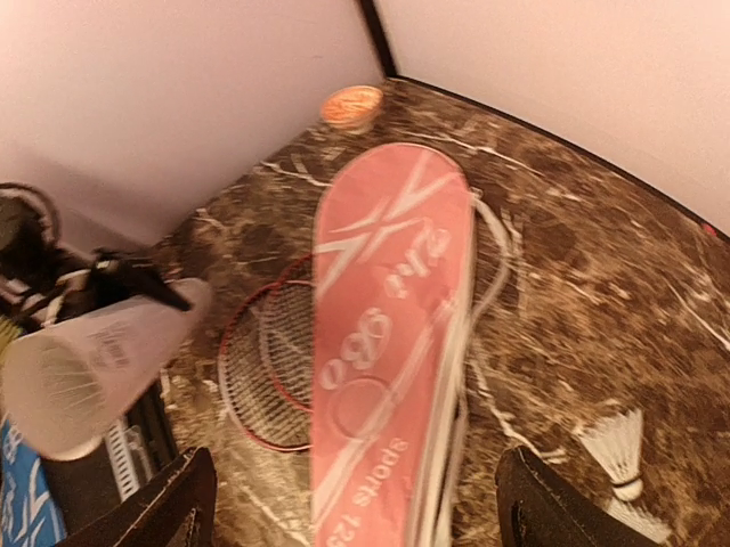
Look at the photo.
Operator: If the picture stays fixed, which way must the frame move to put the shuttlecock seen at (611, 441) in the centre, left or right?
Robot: right
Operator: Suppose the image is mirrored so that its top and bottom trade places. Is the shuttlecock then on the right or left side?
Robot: right
